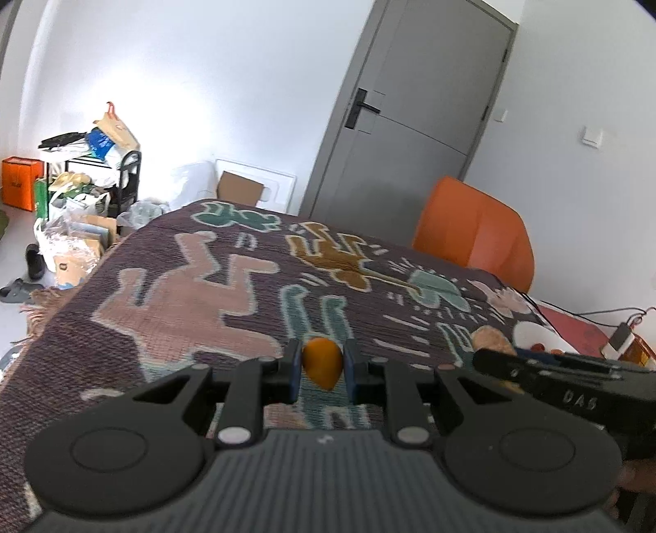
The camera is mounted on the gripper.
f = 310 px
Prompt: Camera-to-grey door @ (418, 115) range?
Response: around 148.6 cm

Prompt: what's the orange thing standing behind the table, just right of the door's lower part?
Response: the back of a chair

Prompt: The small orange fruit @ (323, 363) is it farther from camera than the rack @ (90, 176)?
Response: no

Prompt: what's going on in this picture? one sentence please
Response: a black gripper is lined up with a small orange, rounded object at a table draped in a patterned cloth, in a white-walled room with a door, a chair and a pile of bags and boxes.

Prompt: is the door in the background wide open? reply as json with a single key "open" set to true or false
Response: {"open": false}

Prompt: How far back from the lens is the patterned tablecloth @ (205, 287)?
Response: around 27.4 cm

